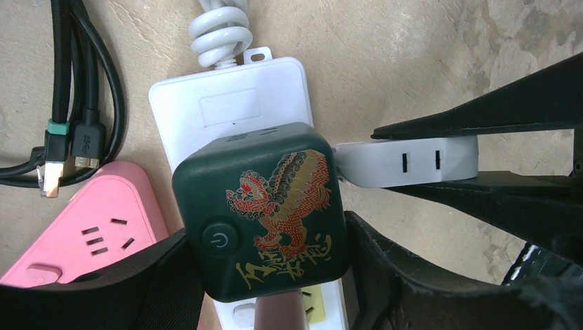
The camera is separated from the spot at pixel (421, 184) by 4.5 inches.
Measured from the camera, the spot at pixel (329, 161) is 3.9 inches away.
The distance between the lens and the spot at pixel (364, 109) is 7.4 inches.
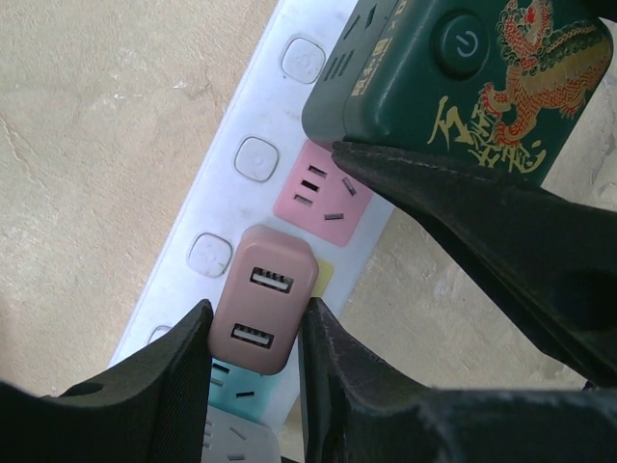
The camera is separated from the spot at pixel (549, 102) by 4.2 inches.
Measured from the camera, the spot at pixel (169, 288) is 6.2 inches away.
The distance between the lens and the spot at pixel (34, 20) is 6.6 inches.
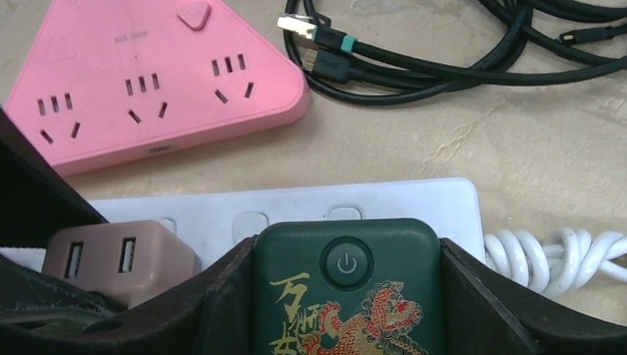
The camera is separated from the spot at pixel (179, 338) by 2.9 inches.
Measured from the camera, the spot at pixel (355, 83) is 9.4 inches away.
The distance between the lens and the spot at pixel (441, 38) is 9.4 inches.
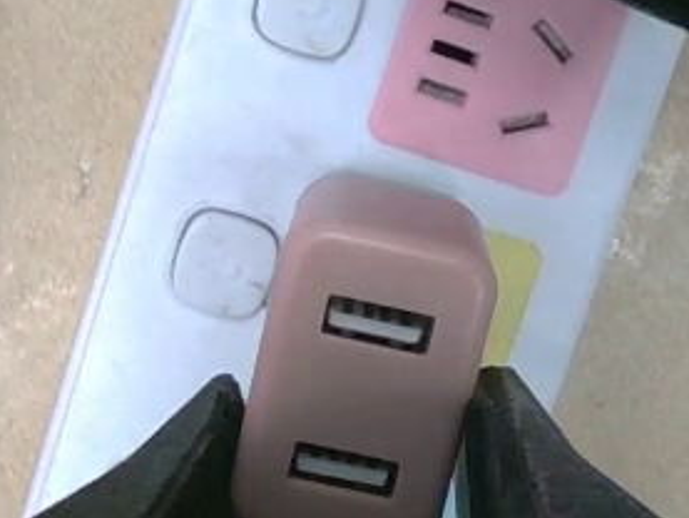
The camera is separated from the spot at pixel (23, 133) by 7.4 inches.
Measured from the camera, the spot at pixel (31, 93) is 7.4 inches away.
The distance between the lens and the spot at pixel (531, 148) is 6.6 inches.
